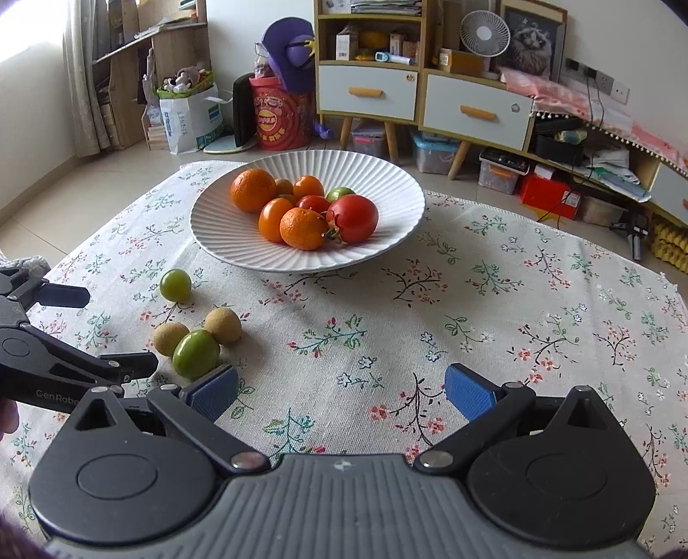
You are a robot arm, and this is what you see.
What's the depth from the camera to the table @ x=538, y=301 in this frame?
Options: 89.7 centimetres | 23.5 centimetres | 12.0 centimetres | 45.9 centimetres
23.5 centimetres
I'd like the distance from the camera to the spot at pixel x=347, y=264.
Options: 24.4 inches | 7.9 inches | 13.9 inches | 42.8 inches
7.9 inches
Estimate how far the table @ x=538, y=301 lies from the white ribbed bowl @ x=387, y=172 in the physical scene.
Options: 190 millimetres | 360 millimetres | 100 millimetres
190 millimetres
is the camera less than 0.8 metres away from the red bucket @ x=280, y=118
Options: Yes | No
No
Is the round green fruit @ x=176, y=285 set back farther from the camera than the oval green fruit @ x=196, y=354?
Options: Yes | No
Yes
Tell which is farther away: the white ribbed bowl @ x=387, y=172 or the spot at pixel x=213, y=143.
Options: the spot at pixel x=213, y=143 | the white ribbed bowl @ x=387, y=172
the spot at pixel x=213, y=143
